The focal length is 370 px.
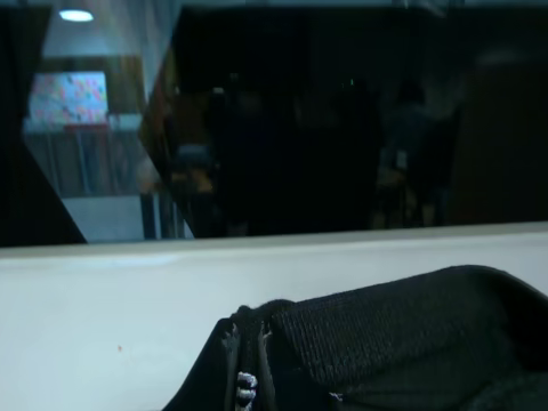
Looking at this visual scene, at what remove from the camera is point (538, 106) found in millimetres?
762

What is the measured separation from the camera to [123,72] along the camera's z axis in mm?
627

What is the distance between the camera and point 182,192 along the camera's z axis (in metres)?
0.705

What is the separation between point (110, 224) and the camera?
0.702 meters

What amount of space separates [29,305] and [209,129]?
0.487 metres

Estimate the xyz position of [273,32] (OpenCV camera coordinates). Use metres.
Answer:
(-0.002, -0.302, 0.646)

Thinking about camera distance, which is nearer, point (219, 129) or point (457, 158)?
point (219, 129)

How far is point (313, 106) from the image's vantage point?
695 mm

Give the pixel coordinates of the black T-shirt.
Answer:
(417, 325)

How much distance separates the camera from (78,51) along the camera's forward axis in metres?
0.606

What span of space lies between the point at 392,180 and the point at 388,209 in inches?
2.37

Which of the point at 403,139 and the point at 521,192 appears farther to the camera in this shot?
the point at 521,192

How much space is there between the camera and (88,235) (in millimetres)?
702

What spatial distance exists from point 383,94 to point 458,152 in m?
0.202

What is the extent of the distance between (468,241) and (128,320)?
0.706 metres

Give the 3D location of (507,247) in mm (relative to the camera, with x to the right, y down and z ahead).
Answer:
(481, 86, 797)

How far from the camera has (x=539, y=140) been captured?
30.90 inches
